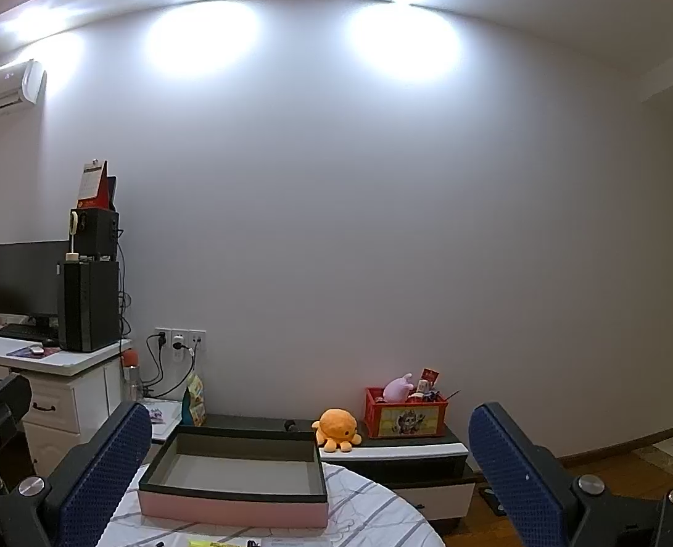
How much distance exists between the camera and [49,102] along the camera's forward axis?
5.049ft

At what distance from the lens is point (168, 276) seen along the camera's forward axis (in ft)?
5.23

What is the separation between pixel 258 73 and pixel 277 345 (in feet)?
4.26

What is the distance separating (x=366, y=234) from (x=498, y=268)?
2.222 ft

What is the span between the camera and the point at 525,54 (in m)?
1.78

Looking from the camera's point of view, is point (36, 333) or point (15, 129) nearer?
point (36, 333)

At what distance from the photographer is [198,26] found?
1.62 metres

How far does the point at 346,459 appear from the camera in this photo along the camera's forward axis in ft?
4.21

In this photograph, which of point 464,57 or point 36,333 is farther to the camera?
point 464,57

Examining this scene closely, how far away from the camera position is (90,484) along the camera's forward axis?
0.07m

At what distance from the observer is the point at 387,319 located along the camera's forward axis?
1.68 m

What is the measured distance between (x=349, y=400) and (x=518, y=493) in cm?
166.2

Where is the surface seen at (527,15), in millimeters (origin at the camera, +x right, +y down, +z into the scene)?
(1133, -1504, 1621)

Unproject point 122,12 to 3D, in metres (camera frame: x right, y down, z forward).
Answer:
(-1.193, -1.555, 1.564)

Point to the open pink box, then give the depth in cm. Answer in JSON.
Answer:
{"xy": [234, 483], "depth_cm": 56.3}

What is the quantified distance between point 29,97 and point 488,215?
8.492 feet

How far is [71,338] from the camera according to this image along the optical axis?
1.22 meters

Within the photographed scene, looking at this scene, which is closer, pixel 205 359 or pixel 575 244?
pixel 205 359
